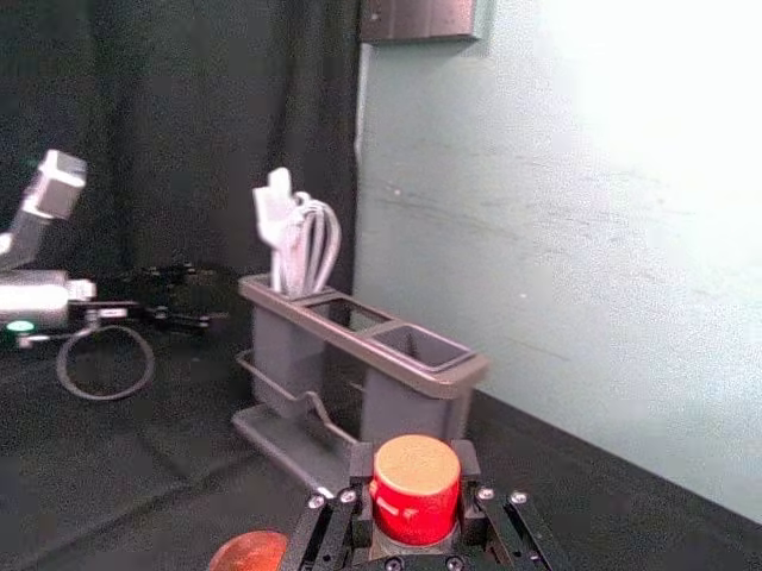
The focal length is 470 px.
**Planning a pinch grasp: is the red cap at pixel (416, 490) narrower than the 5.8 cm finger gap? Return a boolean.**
true

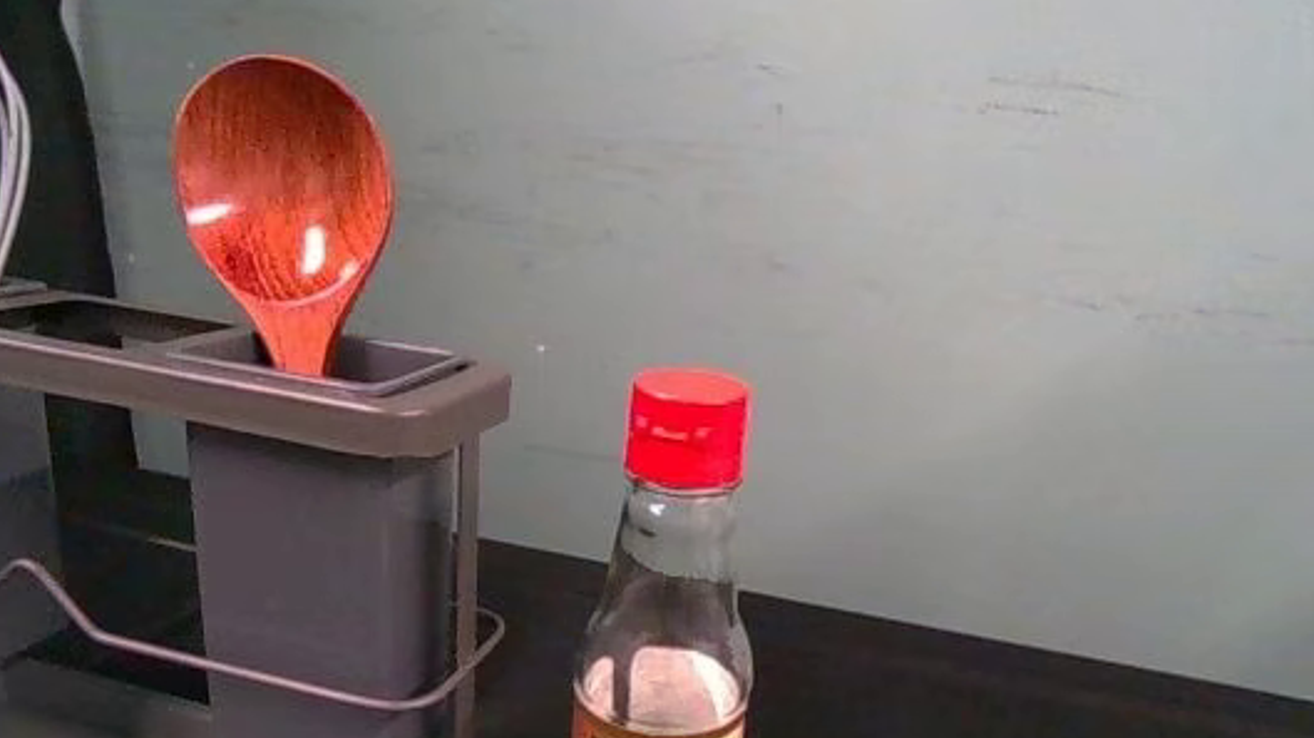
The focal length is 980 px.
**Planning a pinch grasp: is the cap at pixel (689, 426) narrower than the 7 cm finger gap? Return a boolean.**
true

